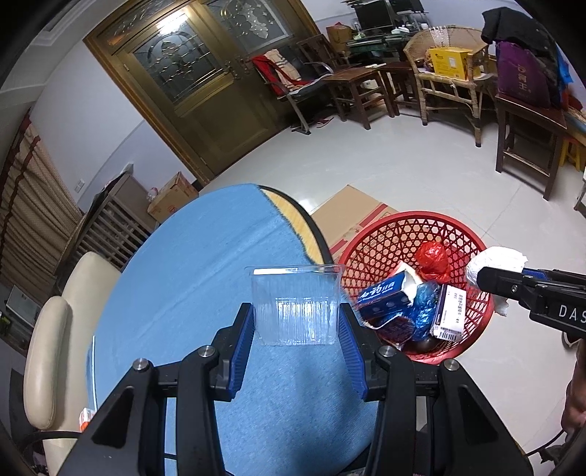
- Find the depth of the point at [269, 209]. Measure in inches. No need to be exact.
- Approximately 17 inches.
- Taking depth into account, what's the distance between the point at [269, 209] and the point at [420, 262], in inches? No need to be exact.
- Approximately 11 inches.
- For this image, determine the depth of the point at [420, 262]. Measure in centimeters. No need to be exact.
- Approximately 32 centimeters.
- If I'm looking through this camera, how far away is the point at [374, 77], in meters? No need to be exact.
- Approximately 1.31 meters.
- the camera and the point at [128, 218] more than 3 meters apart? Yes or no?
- No.
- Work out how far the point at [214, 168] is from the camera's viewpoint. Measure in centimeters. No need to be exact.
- Approximately 245 centimeters.
